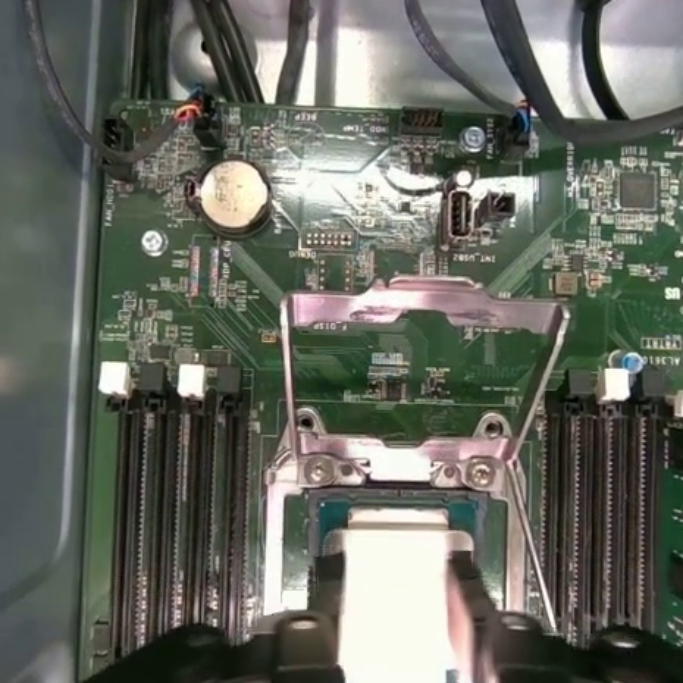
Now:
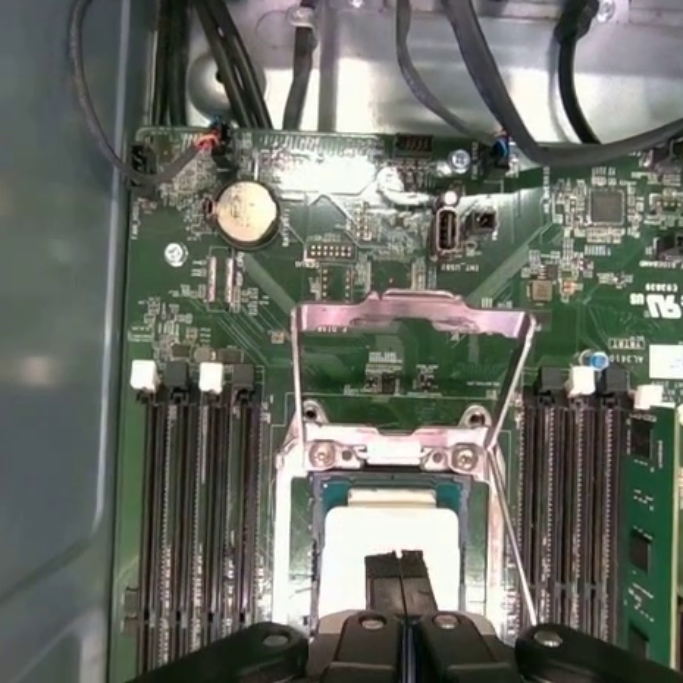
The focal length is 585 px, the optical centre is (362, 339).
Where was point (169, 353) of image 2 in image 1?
[146, 354]
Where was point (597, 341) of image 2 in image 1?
[628, 340]
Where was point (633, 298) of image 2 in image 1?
[668, 293]
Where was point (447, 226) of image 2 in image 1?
[460, 210]
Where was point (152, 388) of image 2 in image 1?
[123, 393]
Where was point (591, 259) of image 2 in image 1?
[620, 248]
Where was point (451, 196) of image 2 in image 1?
[465, 176]
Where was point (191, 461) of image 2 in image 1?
[170, 477]
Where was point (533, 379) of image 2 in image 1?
[559, 383]
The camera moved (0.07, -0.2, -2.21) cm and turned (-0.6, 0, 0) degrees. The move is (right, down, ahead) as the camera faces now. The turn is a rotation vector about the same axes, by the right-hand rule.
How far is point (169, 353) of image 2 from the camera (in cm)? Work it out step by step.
In image 1: (146, 354)
Lens distortion: small
Corrected for the turn = (146, 354) rotated by (0.6, 0, 0) degrees = (146, 348)
Disparity in x = 146 - 169 = -23 px
Pixels from centre = 146 - 362 = -216 px
Depth = (focal length * move right - pixels from centre * move ahead) / disparity = (585 * 0.07 - (-216) * (-2.21)) / (-23) = (40.95 - 477.36) / (-23) = -436.41 / (-23) = 19.0 cm
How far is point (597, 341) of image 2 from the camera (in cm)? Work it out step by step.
In image 1: (628, 340)
Lens distortion: small
Corrected for the turn = (628, 340) rotated by (0.6, 0, 0) degrees = (628, 334)
Disparity in x = 628 - 597 = 31 px
Pixels from centre = 628 - 362 = 266 px
Depth = (focal length * move right - pixels from centre * move ahead) / disparity = (585 * 0.07 - 266 * (-2.21)) / 31 = (40.95 - (-587.86)) / 31 = 628.81 / 31 = 20.3 cm
